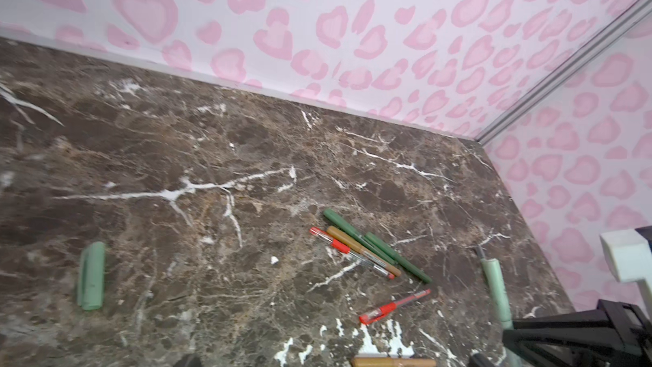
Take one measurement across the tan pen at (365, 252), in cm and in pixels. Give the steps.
Real span ≈ 13.6 cm
Edge pixels: (328, 227), (399, 275)
Apparent span = √((399 − 328)² + (275 − 227)²) = 86 px
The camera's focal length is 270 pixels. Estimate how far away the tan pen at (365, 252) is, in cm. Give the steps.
Distance = focal length × real span ÷ apparent span = 270 × 13.6 ÷ 86 = 42.7 cm
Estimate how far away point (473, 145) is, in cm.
82.6
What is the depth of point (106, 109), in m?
0.337
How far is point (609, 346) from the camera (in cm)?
20.8
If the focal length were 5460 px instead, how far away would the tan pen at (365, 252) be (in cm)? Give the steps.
Distance = focal length × real span ÷ apparent span = 5460 × 13.6 ÷ 86 = 863.4 cm
